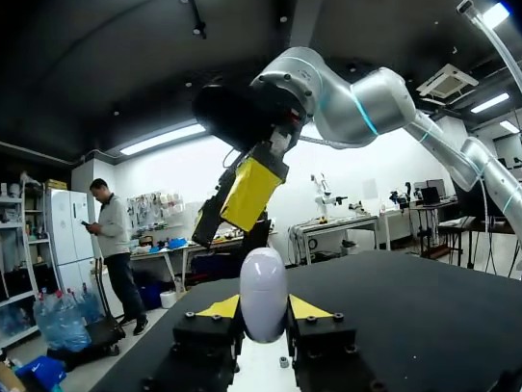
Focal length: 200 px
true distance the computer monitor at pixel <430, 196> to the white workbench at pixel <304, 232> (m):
1.806
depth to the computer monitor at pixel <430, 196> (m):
2.023
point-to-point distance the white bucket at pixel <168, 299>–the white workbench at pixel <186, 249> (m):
0.713
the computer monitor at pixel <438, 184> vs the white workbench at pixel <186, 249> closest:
white workbench
